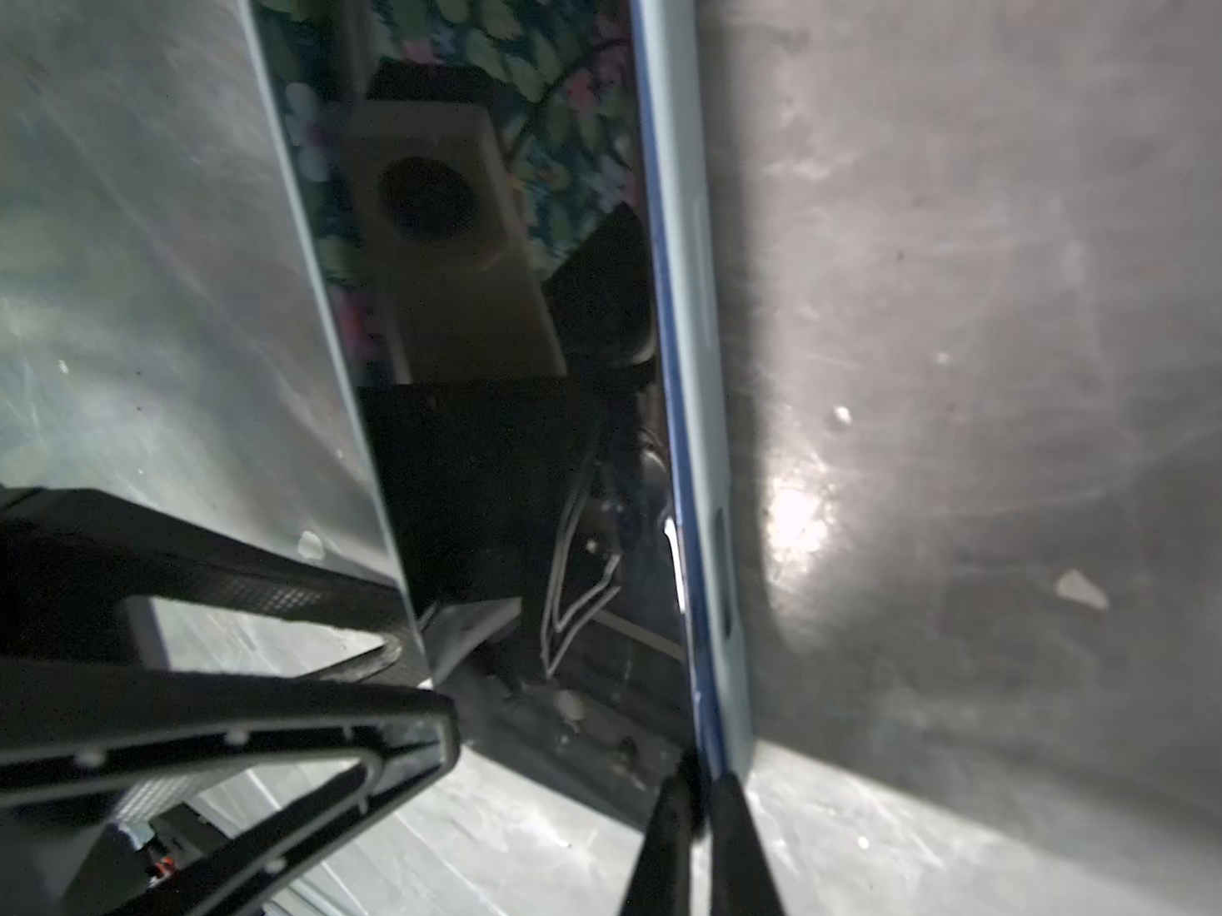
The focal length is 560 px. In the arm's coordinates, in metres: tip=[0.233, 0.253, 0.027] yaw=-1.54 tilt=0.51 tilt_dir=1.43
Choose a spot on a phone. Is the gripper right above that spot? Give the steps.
Phone: pixel (519, 484)
Where the gripper would land: (725, 737)
Offset right in the image ≈ -0.039 m
Offset up in the image ≈ 0.045 m
Image right, in the arm's axes = (cos(yaw), sin(yaw)) = (cos(-1.54), sin(-1.54)) = (0.031, -1.000)
Image up, in the arm's axes = (-sin(yaw), cos(yaw)) = (1.000, 0.031)
Move = offset right × image right + offset up × image up = -0.039 × (0.031, -1.000) + 0.045 × (1.000, 0.031) = (0.044, 0.040) m
Target = tip + move = (0.233, 0.253) + (0.044, 0.040) = (0.277, 0.293) m
Length of the move = √(0.044² + 0.040²) = 0.059 m
Lined up (within 0.02 m)? 0.059 ≥ 0.02, so no
